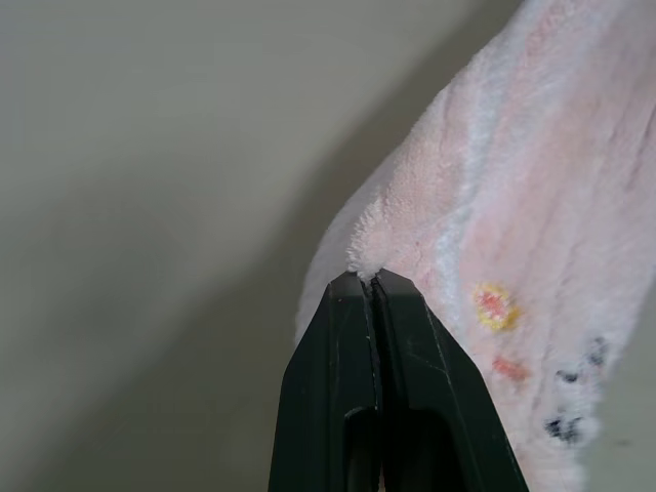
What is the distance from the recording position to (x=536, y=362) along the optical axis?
0.136 meters

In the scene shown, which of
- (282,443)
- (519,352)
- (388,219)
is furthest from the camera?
(519,352)

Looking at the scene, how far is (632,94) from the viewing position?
16.7cm

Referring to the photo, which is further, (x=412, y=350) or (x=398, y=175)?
(x=398, y=175)

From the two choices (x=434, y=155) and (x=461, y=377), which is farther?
(x=434, y=155)

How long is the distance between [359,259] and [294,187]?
78 millimetres

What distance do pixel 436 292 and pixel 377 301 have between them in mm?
41

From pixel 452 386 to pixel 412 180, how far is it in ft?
0.181

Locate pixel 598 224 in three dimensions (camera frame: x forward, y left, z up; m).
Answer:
(0.157, -0.106, 0.009)

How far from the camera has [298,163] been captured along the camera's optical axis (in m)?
0.168

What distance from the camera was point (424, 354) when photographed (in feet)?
0.216

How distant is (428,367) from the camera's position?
64 millimetres

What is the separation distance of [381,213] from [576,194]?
0.344ft

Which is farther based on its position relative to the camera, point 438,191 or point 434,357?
point 438,191

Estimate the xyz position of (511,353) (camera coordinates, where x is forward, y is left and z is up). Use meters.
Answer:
(0.134, -0.061, -0.035)

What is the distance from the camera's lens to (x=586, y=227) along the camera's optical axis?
156 millimetres

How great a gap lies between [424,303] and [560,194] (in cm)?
10.9

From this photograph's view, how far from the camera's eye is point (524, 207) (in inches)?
5.71

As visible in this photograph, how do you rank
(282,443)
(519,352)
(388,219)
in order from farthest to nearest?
1. (519,352)
2. (388,219)
3. (282,443)

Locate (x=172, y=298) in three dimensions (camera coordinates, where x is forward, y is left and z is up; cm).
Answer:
(14.1, 5.4, -1.8)

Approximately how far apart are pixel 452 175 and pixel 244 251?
0.078 meters

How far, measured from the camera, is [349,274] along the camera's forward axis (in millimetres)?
91

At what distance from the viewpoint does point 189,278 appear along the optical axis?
145 mm
